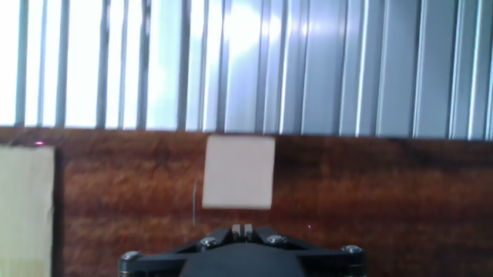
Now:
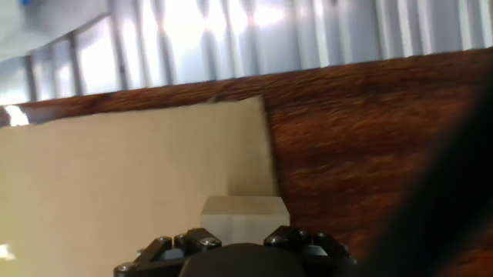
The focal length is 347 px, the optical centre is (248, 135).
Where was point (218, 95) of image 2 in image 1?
[16, 140]
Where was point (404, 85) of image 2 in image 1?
[192, 156]
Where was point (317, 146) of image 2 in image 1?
[103, 200]
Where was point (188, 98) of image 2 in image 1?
out of view
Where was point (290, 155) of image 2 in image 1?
[76, 204]
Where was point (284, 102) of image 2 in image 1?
[79, 156]
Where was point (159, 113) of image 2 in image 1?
out of view
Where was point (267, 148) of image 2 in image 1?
[52, 195]
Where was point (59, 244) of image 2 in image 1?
out of view
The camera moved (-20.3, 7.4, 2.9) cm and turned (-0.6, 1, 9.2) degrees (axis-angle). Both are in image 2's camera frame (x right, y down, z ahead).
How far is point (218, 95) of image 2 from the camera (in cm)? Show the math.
Match in image 1: (16, 140)
Lens distortion: small
With the camera's turn undone = (16, 140) rotated by (0.6, -1, -9.2) degrees = (11, 174)
Parallax in x = 11 − 218 = -207 px
Pixels from centre = 11 − 248 = -237 px
Depth = (focal length × move right − pixels from centre × move ahead) ÷ parallax = (347 × (-20.3) − (-237) × 2.9) ÷ (-207) = (-7044.1 − (-687.3)) ÷ (-207) = -6356.8 ÷ (-207) = 30.7 cm
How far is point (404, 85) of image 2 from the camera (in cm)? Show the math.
Match in image 1: (192, 156)
Lens distortion: small
With the camera's turn undone = (192, 156) rotated by (0.6, -1, -9.2) degrees = (190, 162)
Parallax in x = 190 − 404 = -214 px
Pixels from centre = 190 − 248 = -58 px
Depth = (focal length × move right − pixels from centre × move ahead) ÷ parallax = (347 × (-20.3) − (-58) × 2.9) ÷ (-214) = (-7044.1 − (-168.2)) ÷ (-214) = -6875.9 ÷ (-214) = 32.1 cm
